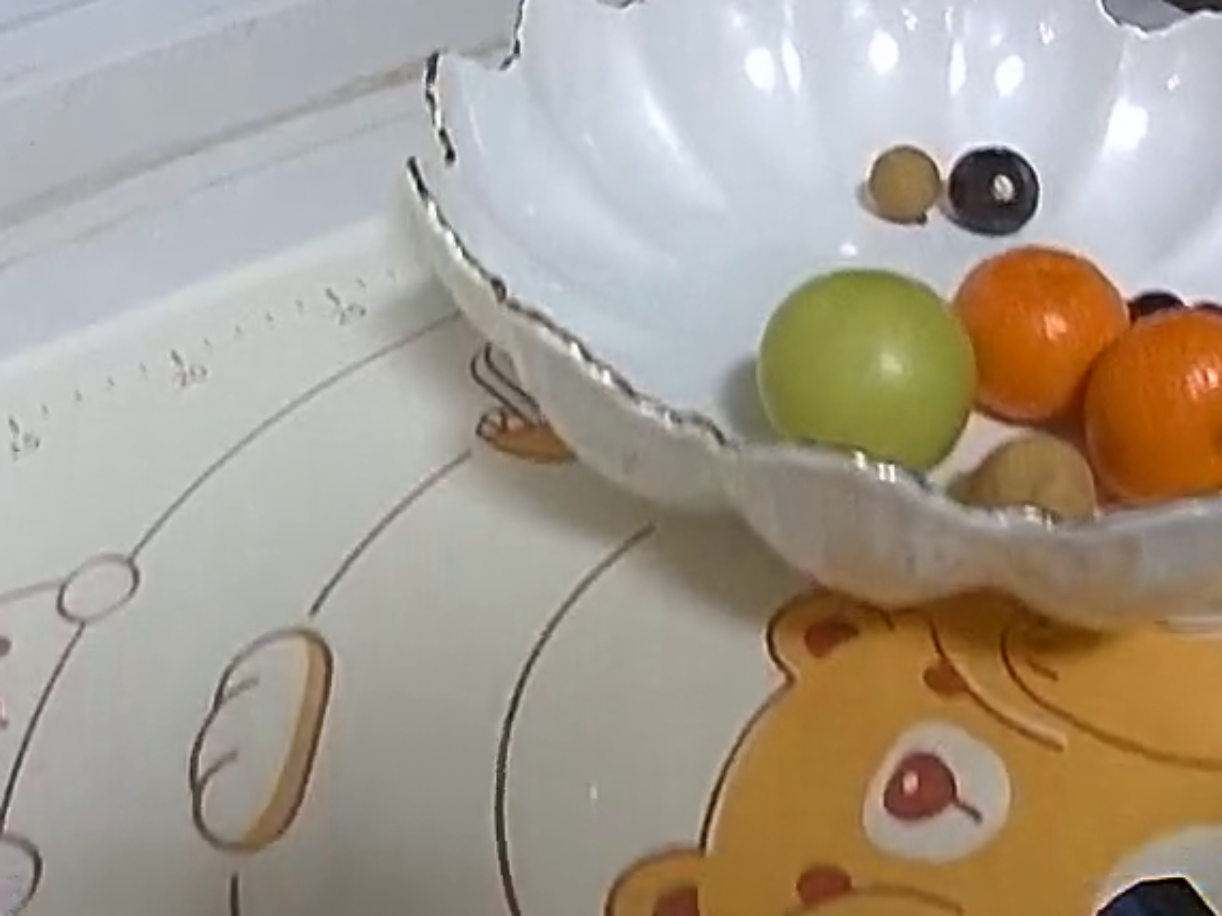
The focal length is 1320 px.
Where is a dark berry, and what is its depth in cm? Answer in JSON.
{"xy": [994, 185], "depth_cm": 36.7}
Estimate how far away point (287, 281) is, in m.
0.38
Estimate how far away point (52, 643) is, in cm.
27.5
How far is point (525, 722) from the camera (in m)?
0.26
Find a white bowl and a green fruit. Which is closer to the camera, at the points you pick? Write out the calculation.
White bowl: at (625, 195), depth ~ 37.1 cm
Green fruit: at (863, 360), depth ~ 26.6 cm
Compare the depths: 26.6 < 37.1
Closer: green fruit
